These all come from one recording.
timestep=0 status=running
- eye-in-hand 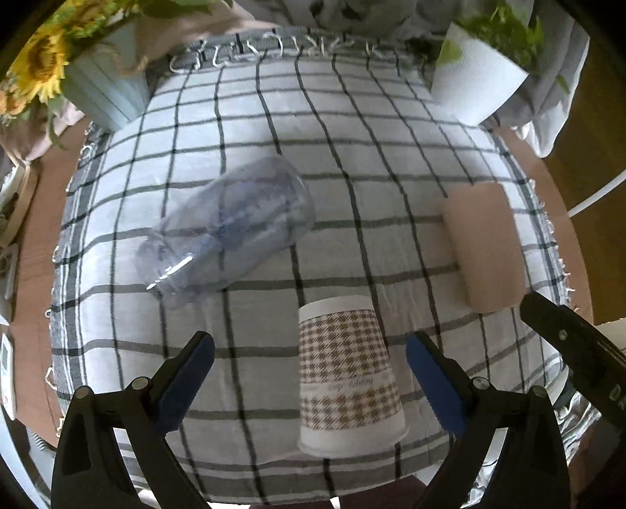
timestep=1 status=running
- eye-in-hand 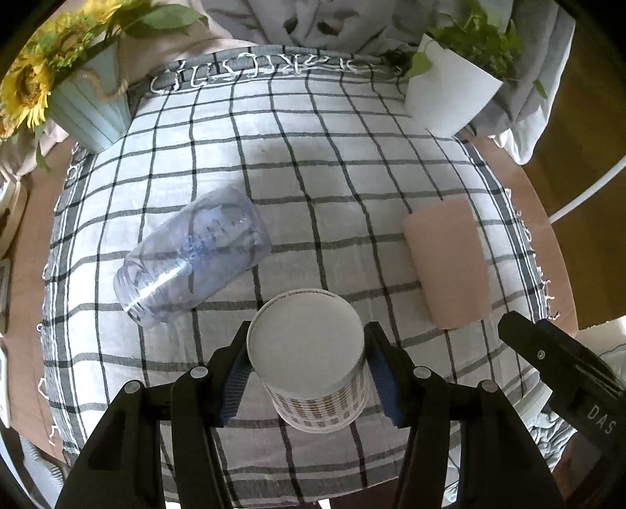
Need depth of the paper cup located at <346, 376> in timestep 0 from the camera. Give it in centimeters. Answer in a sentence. The camera is separated from the paper cup located at <346, 376> in timestep 0 by 11.6 cm.
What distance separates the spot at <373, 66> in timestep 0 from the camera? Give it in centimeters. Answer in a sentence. The camera sees the spot at <373, 66> in timestep 0 at a depth of 29.7 cm.
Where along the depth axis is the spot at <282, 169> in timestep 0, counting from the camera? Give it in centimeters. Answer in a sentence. The spot at <282, 169> in timestep 0 appears at a camera distance of 14.4 cm.
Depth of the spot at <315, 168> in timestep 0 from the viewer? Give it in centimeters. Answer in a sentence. The z-distance from the camera to the spot at <315, 168> in timestep 0 is 21.9 cm.
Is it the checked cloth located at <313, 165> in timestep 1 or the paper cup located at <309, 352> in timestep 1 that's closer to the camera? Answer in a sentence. Of the checked cloth located at <313, 165> in timestep 1 and the paper cup located at <309, 352> in timestep 1, the camera is closer to the paper cup.
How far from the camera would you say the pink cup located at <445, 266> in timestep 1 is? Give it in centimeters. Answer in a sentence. Measured from the camera, the pink cup located at <445, 266> in timestep 1 is 17.4 cm away.
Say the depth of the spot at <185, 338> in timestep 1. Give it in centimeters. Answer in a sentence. The distance between the lens and the spot at <185, 338> in timestep 1 is 17.8 cm.
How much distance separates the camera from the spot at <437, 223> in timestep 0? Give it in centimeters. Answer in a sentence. The spot at <437, 223> in timestep 0 sits 21.3 cm from the camera.
